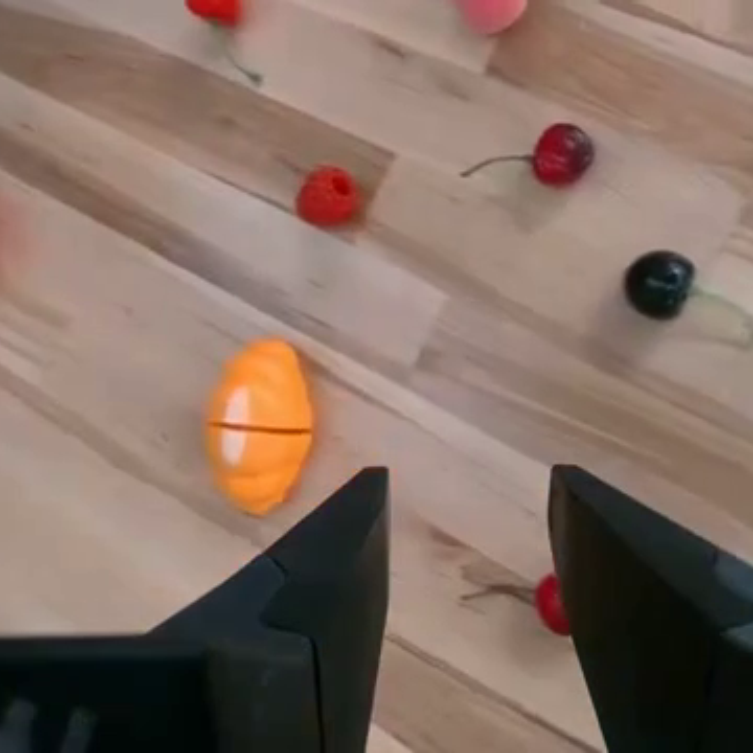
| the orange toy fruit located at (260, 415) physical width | 0.04 m |
